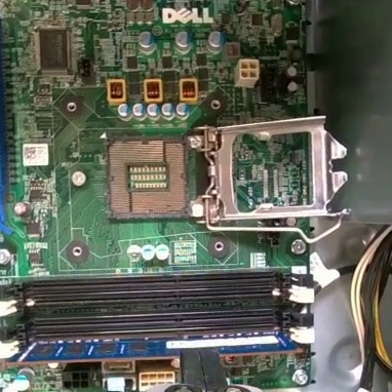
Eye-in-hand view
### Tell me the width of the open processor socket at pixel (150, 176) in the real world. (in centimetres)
About 4.0cm.

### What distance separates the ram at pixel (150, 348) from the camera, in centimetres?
19.5cm, roughly.

